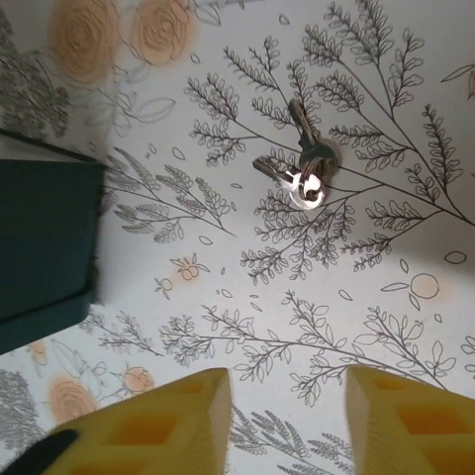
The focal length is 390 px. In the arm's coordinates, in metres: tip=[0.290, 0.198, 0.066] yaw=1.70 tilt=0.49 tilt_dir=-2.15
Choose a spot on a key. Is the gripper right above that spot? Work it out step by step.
Key: at (306, 192)
Going straight down, the gripper lands at: (341, 313)
Error right in the picture: about -0.012 m
Error up in the picture: about 0.045 m
Picture right, in the arm's axes = (cos(yaw), sin(yaw)) = (cos(1.70), sin(1.70)) = (-0.129, 0.992)
Picture up, in the arm's axes = (-sin(yaw), cos(yaw)) = (-0.992, -0.129)
Move = error right * picture right + error up * picture up = -0.012 * (-0.129, 0.992) + 0.045 * (-0.992, -0.129) = (-0.043, -0.018) m
Target = tip + move = (0.290, 0.198) + (-0.043, -0.018) = (0.247, 0.180) m
Distance to move = sqrt((-0.043)^2 + (-0.018)^2) = 0.047 m
Lined up (within 0.02 m)? 0.047 >= 0.02, so no
